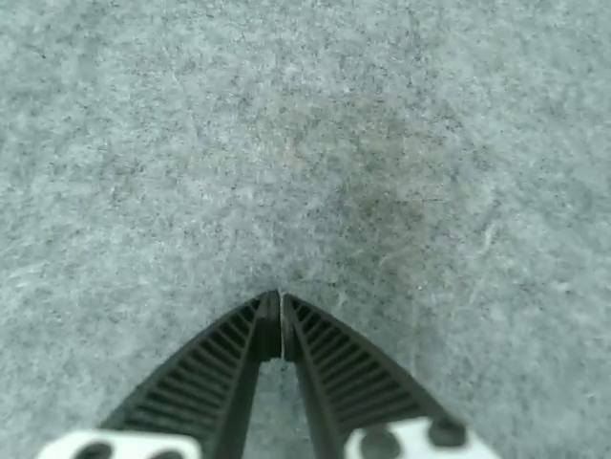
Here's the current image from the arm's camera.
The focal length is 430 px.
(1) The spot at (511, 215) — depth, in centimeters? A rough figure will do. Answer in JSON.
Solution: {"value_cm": 18}
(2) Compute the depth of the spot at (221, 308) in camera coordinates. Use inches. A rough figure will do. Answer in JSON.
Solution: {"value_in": 6}
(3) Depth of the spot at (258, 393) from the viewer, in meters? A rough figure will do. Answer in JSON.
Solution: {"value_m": 0.15}
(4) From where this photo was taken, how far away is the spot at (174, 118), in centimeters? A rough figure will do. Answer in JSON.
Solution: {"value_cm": 16}
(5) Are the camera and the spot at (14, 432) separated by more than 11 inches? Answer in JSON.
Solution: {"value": false}
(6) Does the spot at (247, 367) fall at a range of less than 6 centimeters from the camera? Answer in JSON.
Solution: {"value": false}
